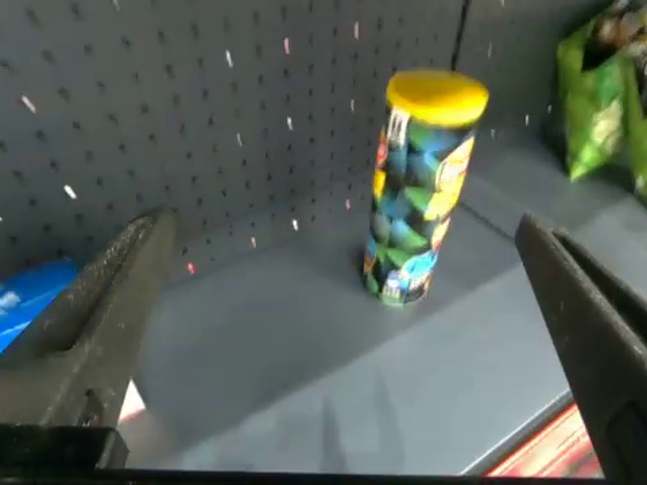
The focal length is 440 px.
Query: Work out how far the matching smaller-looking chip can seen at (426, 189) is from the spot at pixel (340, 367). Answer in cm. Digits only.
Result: 16.5
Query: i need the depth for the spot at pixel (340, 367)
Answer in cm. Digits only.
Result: 37.5
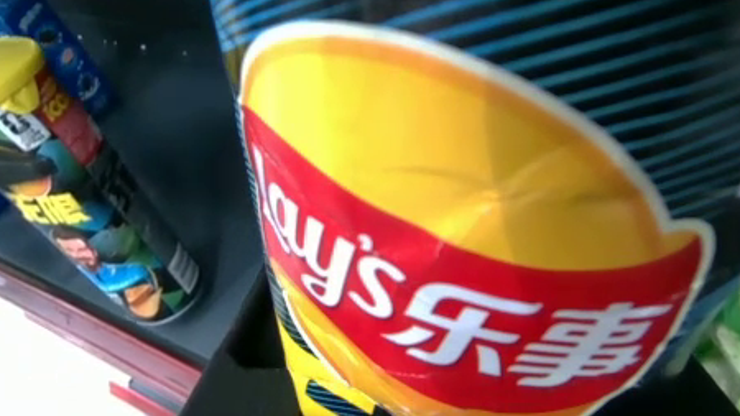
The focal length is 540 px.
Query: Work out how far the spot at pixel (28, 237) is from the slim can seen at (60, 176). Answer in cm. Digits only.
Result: 24.8
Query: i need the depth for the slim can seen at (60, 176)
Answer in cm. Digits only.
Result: 31.8
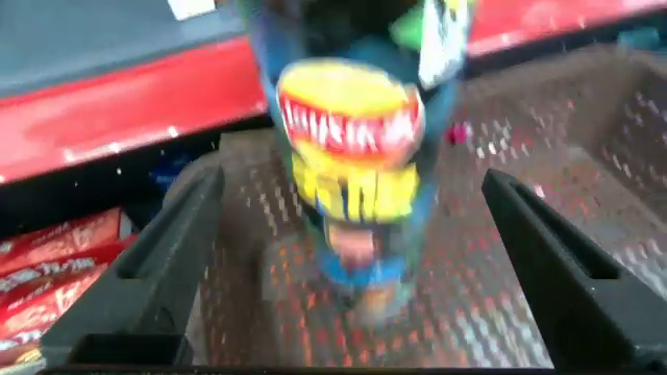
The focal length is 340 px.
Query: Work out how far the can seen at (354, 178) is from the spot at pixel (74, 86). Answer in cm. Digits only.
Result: 15.7
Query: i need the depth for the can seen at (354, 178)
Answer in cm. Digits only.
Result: 10.5
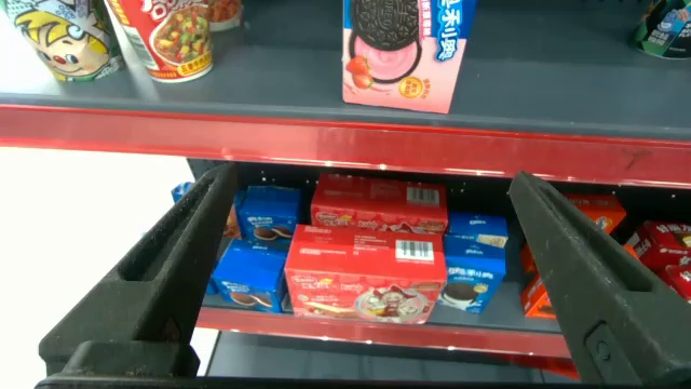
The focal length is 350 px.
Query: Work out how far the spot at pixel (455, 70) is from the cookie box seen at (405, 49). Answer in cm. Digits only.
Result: 4.4
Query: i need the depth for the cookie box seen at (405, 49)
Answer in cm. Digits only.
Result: 28.5
